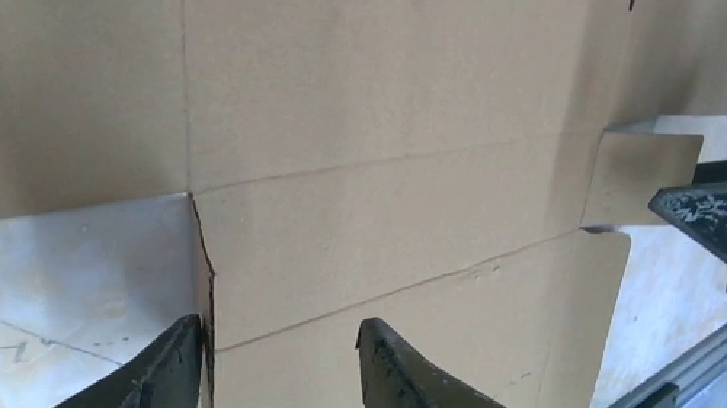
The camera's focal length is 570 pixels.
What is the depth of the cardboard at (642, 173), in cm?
33.6
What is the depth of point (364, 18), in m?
0.197
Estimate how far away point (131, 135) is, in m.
0.162
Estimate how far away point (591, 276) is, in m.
0.374
